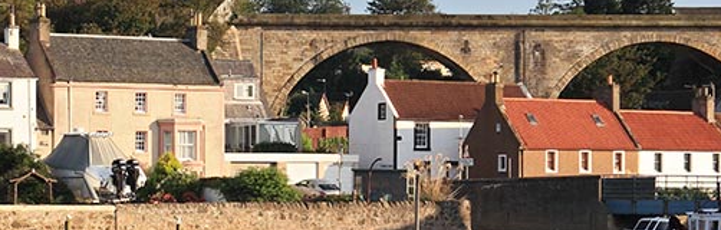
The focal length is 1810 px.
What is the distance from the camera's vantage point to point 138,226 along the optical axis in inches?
2225

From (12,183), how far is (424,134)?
26217 mm

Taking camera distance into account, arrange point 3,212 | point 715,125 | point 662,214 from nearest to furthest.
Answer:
1. point 3,212
2. point 662,214
3. point 715,125

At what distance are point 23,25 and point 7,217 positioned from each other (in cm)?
2695

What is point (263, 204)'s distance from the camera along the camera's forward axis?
5994 centimetres

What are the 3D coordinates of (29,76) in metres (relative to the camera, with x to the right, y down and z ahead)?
(-12.22, -1.41, 66.44)

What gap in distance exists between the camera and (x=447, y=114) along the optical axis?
7863cm

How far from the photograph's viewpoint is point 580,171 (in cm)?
7475

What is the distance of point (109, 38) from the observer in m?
71.2

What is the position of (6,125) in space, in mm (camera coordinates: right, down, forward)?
(-12943, 393, 65763)

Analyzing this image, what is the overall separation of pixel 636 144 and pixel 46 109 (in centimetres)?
2478

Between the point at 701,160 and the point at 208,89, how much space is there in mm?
21576

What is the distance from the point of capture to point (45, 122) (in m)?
67.8

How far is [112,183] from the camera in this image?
60.1 m

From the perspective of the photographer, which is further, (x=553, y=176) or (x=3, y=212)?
(x=553, y=176)

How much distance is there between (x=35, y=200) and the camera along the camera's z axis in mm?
56222

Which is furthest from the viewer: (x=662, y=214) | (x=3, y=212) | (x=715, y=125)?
(x=715, y=125)

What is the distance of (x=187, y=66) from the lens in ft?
233

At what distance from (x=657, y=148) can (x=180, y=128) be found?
67.3ft

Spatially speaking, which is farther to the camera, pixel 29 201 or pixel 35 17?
pixel 35 17

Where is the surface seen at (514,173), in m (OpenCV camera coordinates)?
(6.13, 2.31, 72.70)

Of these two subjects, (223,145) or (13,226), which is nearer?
(13,226)

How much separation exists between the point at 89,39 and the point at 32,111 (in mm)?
5453
